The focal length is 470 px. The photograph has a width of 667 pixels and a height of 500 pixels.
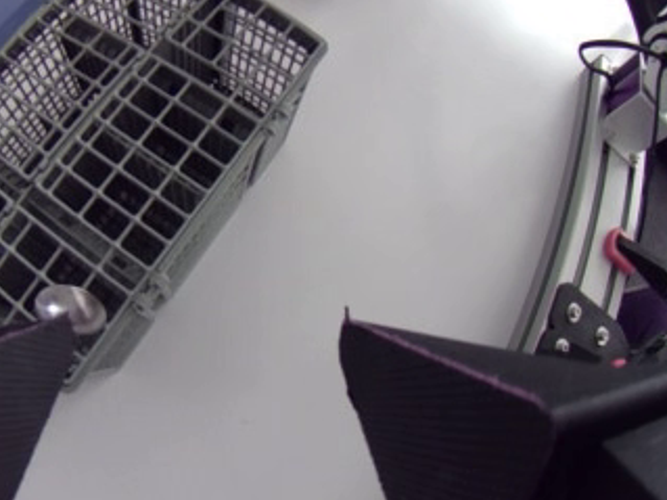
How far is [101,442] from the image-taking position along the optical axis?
27.0 cm

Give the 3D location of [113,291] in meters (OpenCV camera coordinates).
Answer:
(-0.092, 0.019, 0.185)

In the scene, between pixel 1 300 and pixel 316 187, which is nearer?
pixel 1 300

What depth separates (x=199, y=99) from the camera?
0.711 ft

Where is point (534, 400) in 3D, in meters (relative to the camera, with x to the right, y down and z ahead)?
(0.024, 0.017, 0.049)

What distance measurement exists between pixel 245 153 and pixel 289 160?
0.132 metres

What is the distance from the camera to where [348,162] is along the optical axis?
0.359 m

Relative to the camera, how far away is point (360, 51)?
0.387 metres

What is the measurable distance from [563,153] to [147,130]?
1.285 feet

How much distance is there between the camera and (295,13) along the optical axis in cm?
37.8

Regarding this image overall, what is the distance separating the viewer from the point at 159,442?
0.922 ft

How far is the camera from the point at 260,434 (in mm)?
301

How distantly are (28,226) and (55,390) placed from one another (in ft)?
0.410

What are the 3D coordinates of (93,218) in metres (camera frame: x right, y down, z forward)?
(-0.109, -0.013, 0.195)

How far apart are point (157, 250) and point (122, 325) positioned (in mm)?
38

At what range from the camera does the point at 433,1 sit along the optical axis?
0.426 metres

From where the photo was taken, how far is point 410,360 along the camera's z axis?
0.260 ft

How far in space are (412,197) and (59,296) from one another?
0.892 ft

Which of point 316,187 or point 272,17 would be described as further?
point 316,187

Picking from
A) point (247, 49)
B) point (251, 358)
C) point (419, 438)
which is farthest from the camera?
point (251, 358)

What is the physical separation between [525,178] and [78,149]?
0.363 metres

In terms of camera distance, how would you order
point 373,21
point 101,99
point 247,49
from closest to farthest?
1. point 101,99
2. point 247,49
3. point 373,21

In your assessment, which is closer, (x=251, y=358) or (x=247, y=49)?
(x=247, y=49)
